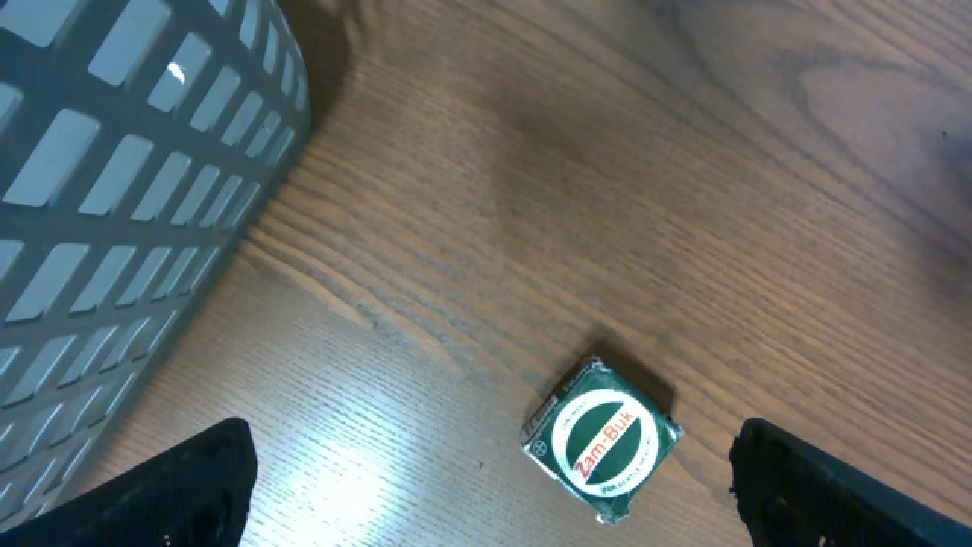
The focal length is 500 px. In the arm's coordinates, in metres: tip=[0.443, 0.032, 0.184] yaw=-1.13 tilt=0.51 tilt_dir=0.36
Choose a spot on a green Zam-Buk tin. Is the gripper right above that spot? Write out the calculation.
Green Zam-Buk tin: pixel (599, 438)
Going straight down, the gripper lands at: (473, 348)
Gap right in the picture ≈ 0.068 m
Gap up in the picture ≈ -0.044 m
Picture right, in the arm's axes = (cos(yaw), sin(yaw)) = (cos(-1.13), sin(-1.13)) = (0.427, -0.904)
Picture up, in the arm's axes = (-sin(yaw), cos(yaw)) = (0.904, 0.427)
Move = gap right · picture right + gap up · picture up = 0.068 · (0.427, -0.904) + (-0.044) · (0.904, 0.427) = (-0.011, -0.080) m
Target = tip + move = (0.443, 0.032) + (-0.011, -0.080) = (0.432, -0.048) m
Distance to move = √((-0.011)² + (-0.080)²) = 0.081 m
Lined up (within 0.02 m)? 0.081 ≥ 0.02, so no
